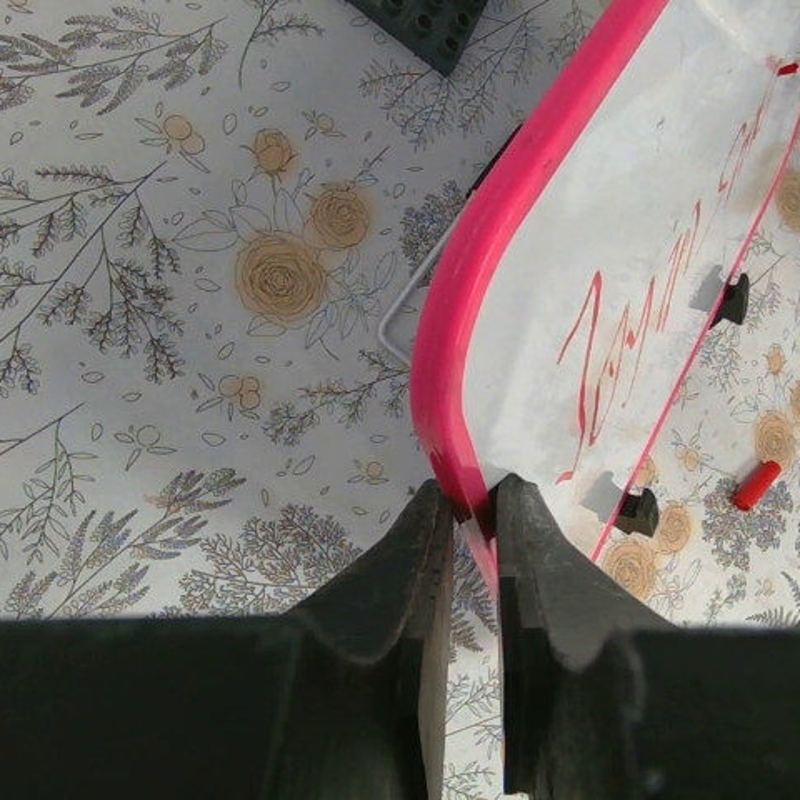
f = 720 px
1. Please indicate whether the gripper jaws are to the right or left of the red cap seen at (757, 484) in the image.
left
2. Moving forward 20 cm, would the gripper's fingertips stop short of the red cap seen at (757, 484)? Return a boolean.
False
